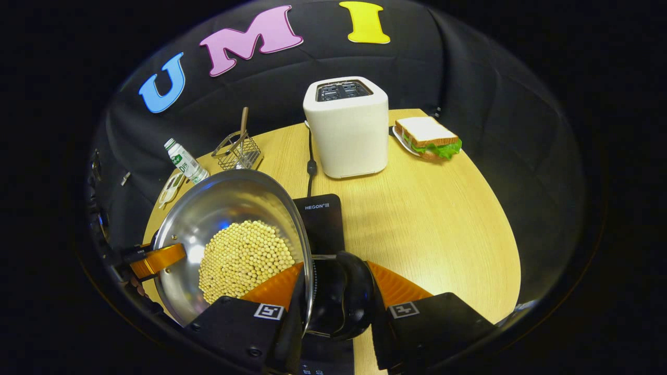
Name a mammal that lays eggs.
The platypus is a mammal that lays eggs.
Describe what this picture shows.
A fisheye view shows a gripper over a wooden table with a metal pan of small yellowish pieces, a white boxy appliance and a sandwich, with colorful letters on a dark wall behind.
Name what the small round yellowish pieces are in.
A metal bowl or pan
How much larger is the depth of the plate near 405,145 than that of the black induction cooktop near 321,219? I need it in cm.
10.3
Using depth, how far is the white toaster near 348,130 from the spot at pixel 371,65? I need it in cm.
51.2
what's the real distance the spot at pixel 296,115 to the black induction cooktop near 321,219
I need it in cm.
57.2
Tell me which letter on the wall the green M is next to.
The M is pink, not green; it's between U and I.
